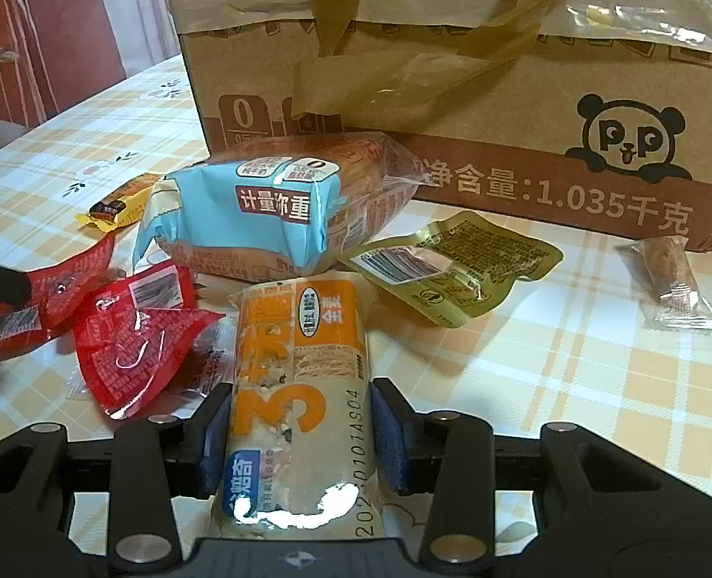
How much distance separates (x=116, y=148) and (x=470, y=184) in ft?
0.956

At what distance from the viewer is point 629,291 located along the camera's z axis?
7.75 inches

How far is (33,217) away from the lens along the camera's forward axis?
317 mm

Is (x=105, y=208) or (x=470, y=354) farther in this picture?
(x=105, y=208)

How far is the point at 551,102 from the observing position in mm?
202

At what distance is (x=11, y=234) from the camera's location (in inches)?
11.86

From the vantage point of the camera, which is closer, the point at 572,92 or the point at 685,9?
the point at 685,9

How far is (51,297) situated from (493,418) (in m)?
0.194

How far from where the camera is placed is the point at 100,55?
574 mm

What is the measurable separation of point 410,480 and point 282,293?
0.095 metres

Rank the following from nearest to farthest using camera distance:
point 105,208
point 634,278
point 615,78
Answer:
point 615,78 → point 634,278 → point 105,208

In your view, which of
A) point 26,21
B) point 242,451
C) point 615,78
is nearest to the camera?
point 242,451

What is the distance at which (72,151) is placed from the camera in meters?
0.404

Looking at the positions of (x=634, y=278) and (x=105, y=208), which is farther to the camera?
(x=105, y=208)

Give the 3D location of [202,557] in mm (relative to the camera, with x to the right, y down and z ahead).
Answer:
(-18, 33, 57)

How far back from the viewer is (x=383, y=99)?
8.62 inches

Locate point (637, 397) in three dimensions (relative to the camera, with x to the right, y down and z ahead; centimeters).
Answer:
(9.4, 3.6, 15.9)

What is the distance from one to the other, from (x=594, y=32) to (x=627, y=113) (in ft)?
0.125

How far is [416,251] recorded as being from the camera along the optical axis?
0.212 meters

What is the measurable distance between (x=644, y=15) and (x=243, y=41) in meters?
0.191

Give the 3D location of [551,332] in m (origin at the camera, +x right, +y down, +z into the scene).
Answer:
(0.072, 0.016, 0.187)

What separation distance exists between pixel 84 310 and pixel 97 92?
1.654ft

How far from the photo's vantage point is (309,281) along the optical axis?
17.9 cm
